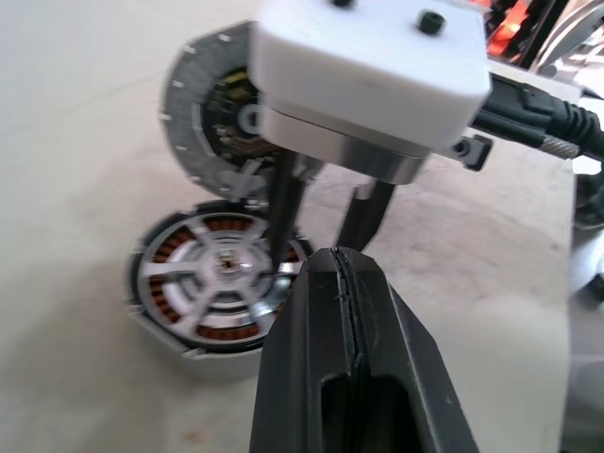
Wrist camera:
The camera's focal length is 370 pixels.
Question: what's the gap in depth from the grey round lid at column 203, row 105 to the rotor at column 203, row 256
Answer: Approximately 39 millimetres

Question: Give me the direct distance from the rotor at column 203, row 256 to the grey round lid at column 203, row 105.
Answer: Approximately 72 millimetres

Question: Which is the far one, the spot at pixel column 369, row 82 or the spot at pixel column 412, row 239?
Answer: The spot at pixel column 412, row 239

Question: closest to cam between the spot at pixel column 562, row 388 and the spot at pixel column 468, row 118?
Answer: The spot at pixel column 468, row 118

Question: what depth is the spot at pixel column 217, row 75 at
Answer: Approximately 134 millimetres

Question: is the spot at pixel column 414, row 28 behind the spot at pixel column 227, row 121 depth-wise
Write 1 for yes and 0 for no.
Answer: 0

